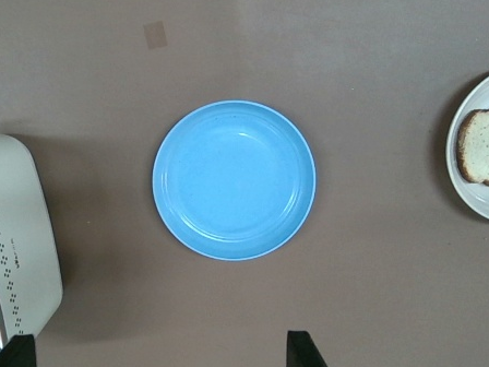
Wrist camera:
Does the hand show up to the right of the blue plate at pixel (235, 172) in the frame?
A) No
B) Yes
A) No
Hey, if I want the gripper to keep clear of the blue plate at pixel (235, 172), should it head down or up in the picture?
A) up
B) down
B) down
